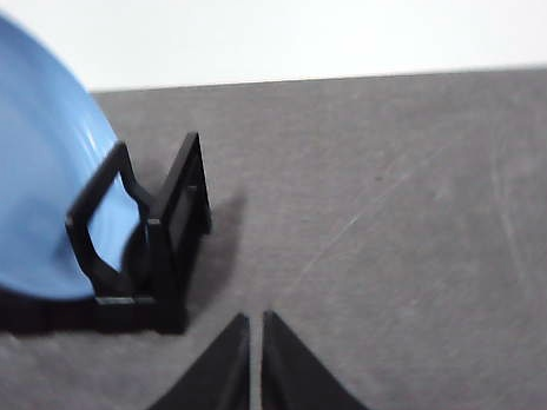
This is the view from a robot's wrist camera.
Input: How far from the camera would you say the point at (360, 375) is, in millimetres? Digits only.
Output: 278
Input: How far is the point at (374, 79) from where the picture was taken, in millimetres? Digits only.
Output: 690
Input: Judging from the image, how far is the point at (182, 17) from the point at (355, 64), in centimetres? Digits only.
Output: 22.9
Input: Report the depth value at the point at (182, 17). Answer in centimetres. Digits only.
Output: 65.8
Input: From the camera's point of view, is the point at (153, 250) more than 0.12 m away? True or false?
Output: true
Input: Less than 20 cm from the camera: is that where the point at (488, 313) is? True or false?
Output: false
